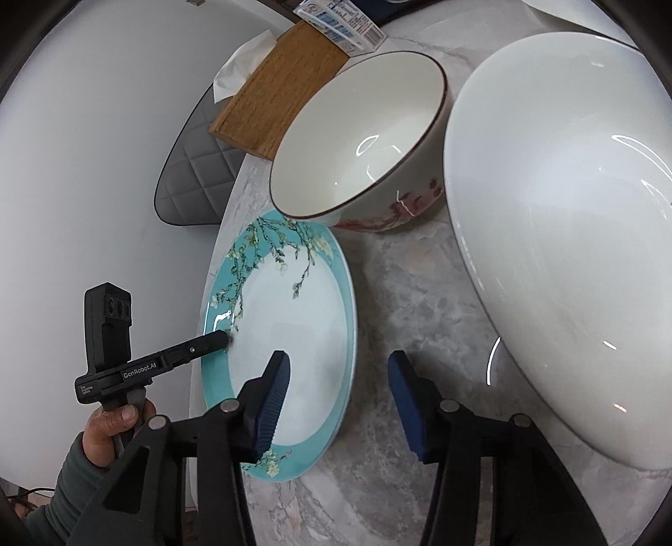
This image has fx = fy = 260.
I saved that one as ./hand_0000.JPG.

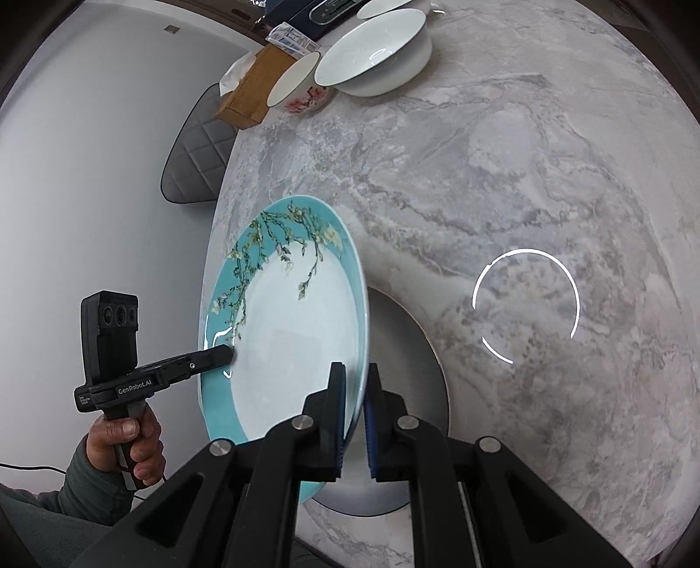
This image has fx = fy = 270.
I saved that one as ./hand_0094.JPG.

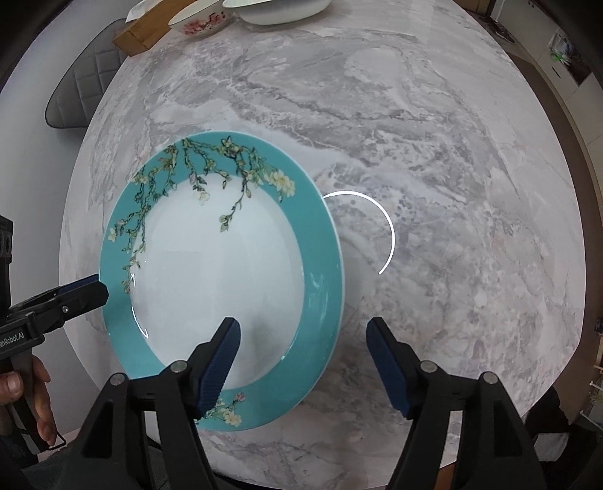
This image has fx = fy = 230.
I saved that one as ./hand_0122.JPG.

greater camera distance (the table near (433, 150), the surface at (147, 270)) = The surface at (147, 270)
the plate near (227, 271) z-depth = 16 centimetres
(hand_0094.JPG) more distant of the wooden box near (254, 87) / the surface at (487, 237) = The wooden box near (254, 87)
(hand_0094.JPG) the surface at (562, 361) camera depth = 12 centimetres
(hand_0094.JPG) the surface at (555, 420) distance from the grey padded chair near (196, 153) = 106 centimetres
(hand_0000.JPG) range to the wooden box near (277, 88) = 25 centimetres
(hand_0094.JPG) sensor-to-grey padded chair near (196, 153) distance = 71 centimetres
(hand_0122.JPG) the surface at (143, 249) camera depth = 18 centimetres
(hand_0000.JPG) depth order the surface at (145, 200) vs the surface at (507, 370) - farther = The surface at (145, 200)
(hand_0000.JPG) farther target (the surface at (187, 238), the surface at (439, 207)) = The surface at (187, 238)
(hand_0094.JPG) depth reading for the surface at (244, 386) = 21 centimetres
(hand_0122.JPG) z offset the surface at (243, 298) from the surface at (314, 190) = 4 centimetres
